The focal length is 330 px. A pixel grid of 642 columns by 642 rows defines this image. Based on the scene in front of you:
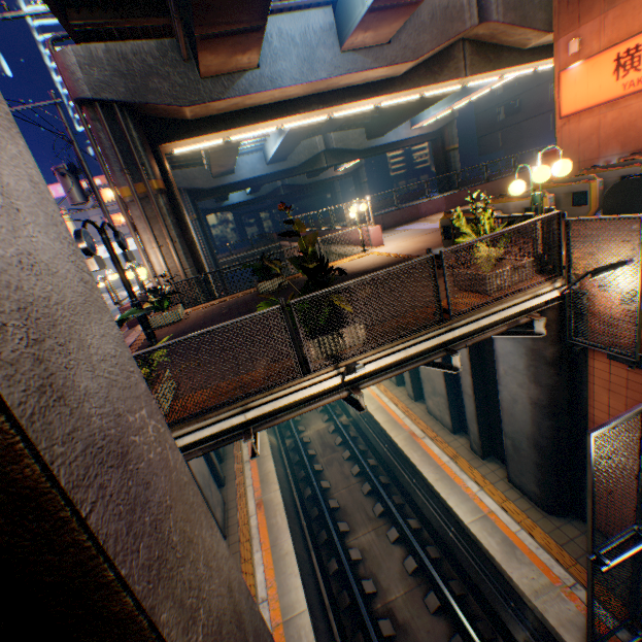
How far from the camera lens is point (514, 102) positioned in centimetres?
4107

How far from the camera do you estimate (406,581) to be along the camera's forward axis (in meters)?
8.86

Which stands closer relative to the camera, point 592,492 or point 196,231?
point 592,492

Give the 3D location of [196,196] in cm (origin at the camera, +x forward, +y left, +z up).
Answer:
(3338, 1256, 1256)

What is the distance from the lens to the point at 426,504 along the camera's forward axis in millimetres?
10531

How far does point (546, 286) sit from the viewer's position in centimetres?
617

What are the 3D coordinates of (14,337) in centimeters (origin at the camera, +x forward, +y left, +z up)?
(154, 143, -8)

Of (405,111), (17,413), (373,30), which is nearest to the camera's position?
(17,413)

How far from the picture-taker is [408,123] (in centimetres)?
3626

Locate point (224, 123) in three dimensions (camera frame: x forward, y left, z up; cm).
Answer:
(1349, 393, 804)

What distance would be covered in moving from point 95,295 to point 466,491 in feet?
34.6

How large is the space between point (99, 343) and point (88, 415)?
0.63 meters

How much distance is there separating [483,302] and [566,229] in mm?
2003

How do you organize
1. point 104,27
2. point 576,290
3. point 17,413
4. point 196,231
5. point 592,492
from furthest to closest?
point 196,231 > point 104,27 > point 576,290 > point 592,492 > point 17,413

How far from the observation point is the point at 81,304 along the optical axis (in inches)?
90.2

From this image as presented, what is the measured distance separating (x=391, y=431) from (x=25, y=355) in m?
12.6

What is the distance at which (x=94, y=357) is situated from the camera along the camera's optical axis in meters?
2.20

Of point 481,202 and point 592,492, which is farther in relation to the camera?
point 481,202

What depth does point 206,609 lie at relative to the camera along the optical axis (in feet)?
8.26

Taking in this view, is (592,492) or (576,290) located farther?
(576,290)

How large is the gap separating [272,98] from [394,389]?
13.3 meters

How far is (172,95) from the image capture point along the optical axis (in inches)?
457

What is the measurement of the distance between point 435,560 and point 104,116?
17.5 m
